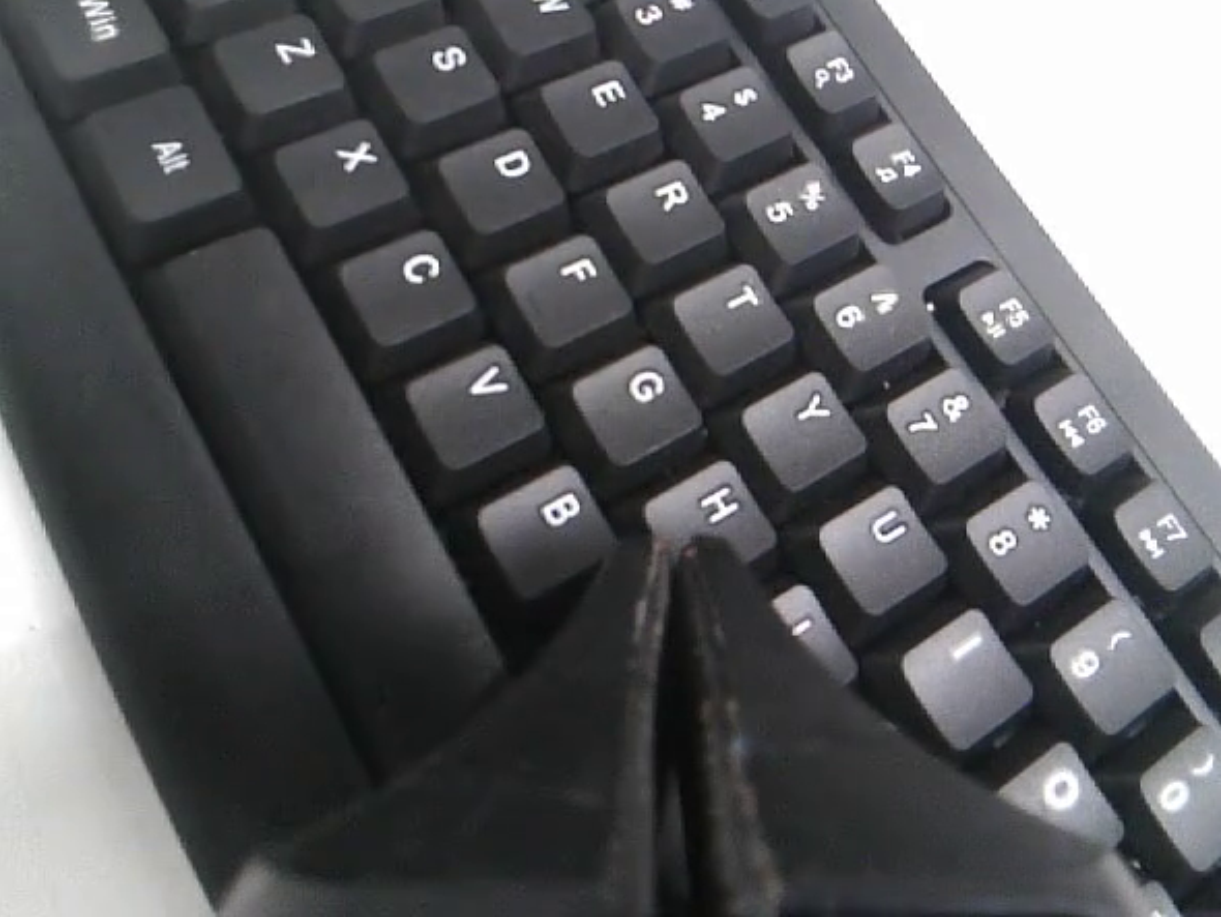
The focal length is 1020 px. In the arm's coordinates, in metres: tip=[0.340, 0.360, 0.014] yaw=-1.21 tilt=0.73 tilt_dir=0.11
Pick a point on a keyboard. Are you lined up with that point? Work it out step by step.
Keyboard: at (514, 172)
Going straight down, the gripper lands at: (657, 666)
Offset right in the image: about -0.020 m
Offset up in the image: about 0.068 m
Image right, in the arm's axes = (cos(yaw), sin(yaw)) = (cos(-1.21), sin(-1.21)) = (0.353, -0.936)
Image up, in the arm's axes = (-sin(yaw), cos(yaw)) = (0.936, 0.353)
Move = offset right * image right + offset up * image up = -0.020 * (0.353, -0.936) + 0.068 * (0.936, 0.353) = (0.057, 0.043) m
Goal = tip + move = (0.340, 0.360) + (0.057, 0.043) = (0.397, 0.403) m
Distance to move = sqrt(0.057^2 + 0.043^2) = 0.071 m
Lined up (within 0.02 m)? 0.071 >= 0.02, so no
